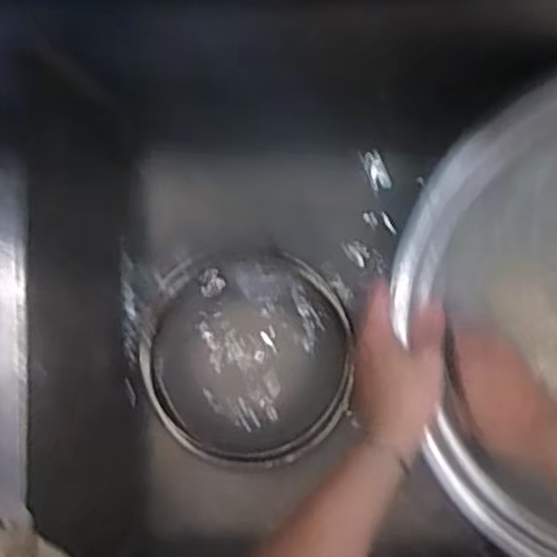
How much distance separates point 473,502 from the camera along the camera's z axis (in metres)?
0.60

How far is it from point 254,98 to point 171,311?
23.7 cm

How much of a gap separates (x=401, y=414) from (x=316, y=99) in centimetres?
36.4

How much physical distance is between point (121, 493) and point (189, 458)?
0.07 m

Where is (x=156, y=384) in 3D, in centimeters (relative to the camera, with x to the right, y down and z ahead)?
(-12.0, 10.4, 71.2)

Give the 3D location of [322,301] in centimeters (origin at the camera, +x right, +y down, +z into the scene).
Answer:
(4.1, 2.2, 70.0)

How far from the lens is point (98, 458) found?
698 millimetres

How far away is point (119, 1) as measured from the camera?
0.65m

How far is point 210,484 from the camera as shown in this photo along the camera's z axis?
2.308 ft

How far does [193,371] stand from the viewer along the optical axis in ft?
2.33

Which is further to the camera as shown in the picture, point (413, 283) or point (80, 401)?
point (80, 401)

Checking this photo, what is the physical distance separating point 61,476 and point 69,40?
1.289ft

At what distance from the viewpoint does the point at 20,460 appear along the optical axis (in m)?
0.49

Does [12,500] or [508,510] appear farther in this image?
[508,510]

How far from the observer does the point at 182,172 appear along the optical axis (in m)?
0.74

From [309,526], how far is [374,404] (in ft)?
0.40

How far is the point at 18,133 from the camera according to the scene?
0.50 m

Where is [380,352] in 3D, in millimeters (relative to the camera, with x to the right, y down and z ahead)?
(81, 59, 586)

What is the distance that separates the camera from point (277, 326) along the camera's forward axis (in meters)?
0.71

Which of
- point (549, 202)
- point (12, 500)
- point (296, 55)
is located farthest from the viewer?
point (296, 55)

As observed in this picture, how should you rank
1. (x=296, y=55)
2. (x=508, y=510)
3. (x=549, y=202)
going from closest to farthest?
(x=508, y=510)
(x=549, y=202)
(x=296, y=55)

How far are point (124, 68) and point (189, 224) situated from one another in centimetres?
16.6

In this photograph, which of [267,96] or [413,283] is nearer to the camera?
[413,283]
